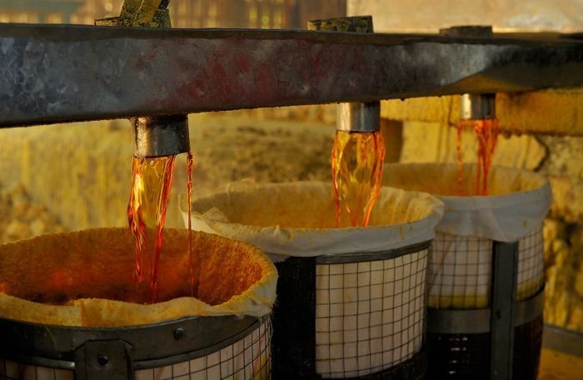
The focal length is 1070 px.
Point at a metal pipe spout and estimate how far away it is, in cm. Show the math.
Pixel: (161, 135)
Edge pixels: (134, 137), (187, 133)
Size in pixels = √((187 - 134)² + (137 - 133)²) = 53 px
Physical size ≈ 7.5 cm
Distance from the camera = focal length × physical size / size in pixels = 1070 × 7.5 / 53 = 151.4 cm
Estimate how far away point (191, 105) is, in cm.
142.9
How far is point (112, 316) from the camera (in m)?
1.384
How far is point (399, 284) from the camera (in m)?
1.744
